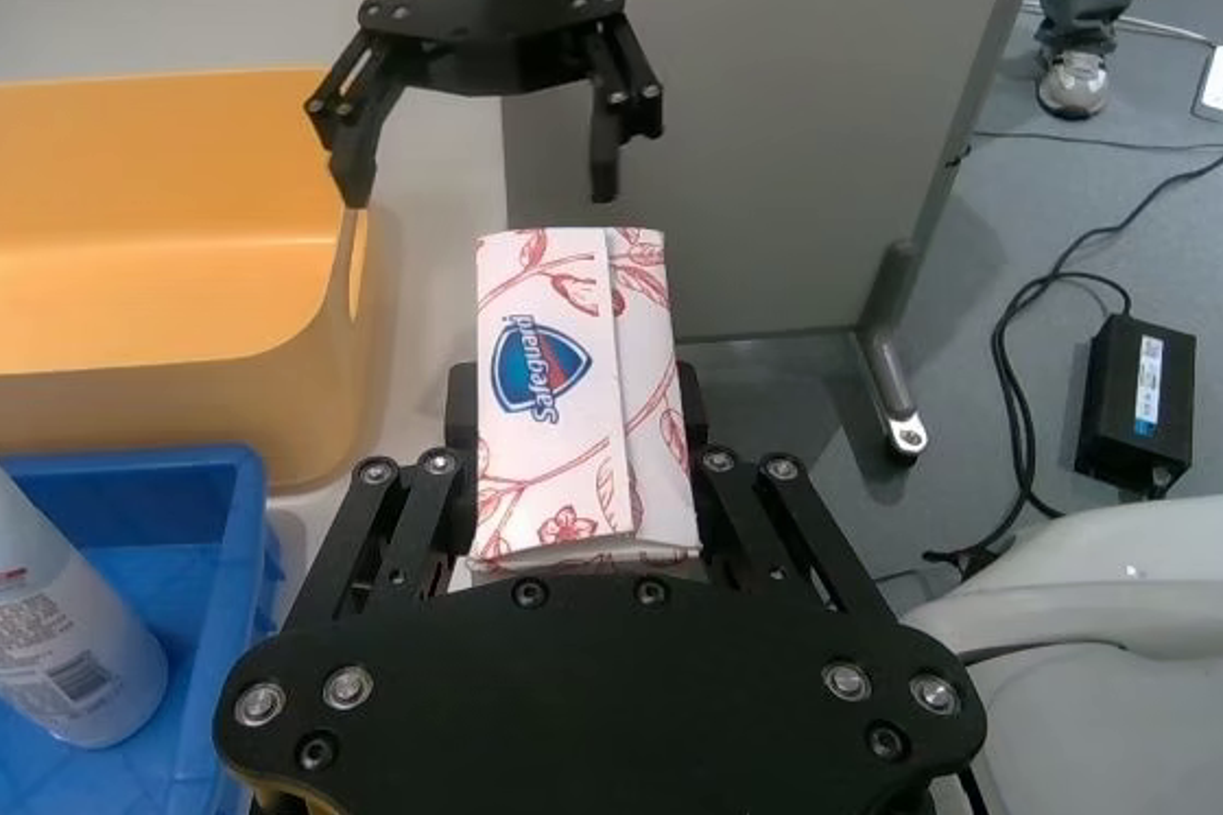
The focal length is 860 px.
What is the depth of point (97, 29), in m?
0.72
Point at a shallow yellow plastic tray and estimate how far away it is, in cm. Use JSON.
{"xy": [101, 265], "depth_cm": 49.8}
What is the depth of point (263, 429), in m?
0.36
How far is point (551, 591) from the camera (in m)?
0.12
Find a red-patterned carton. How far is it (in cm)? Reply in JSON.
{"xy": [582, 442], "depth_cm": 14.2}
